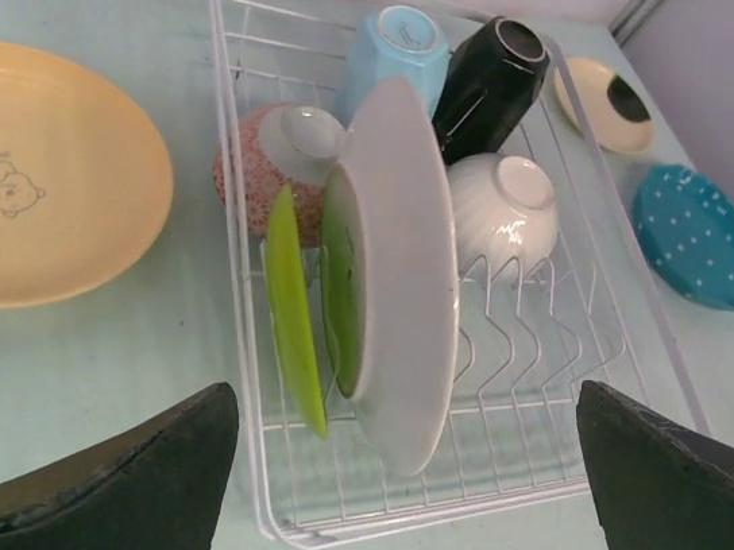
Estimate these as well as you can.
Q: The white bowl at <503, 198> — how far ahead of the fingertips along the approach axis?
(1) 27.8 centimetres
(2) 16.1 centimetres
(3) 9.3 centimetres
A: (1)
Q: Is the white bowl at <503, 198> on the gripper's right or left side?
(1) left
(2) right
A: (2)
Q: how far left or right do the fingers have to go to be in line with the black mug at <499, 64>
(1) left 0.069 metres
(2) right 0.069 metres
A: (2)
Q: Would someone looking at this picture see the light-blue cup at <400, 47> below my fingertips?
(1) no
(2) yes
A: (1)
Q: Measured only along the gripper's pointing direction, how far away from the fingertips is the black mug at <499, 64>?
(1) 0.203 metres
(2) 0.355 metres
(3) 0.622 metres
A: (2)
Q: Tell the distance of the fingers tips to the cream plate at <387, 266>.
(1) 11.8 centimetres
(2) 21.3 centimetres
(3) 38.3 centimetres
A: (1)
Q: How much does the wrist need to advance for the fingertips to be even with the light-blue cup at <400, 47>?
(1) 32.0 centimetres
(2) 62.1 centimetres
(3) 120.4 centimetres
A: (1)
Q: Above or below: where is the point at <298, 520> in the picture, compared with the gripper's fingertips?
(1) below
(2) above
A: (1)
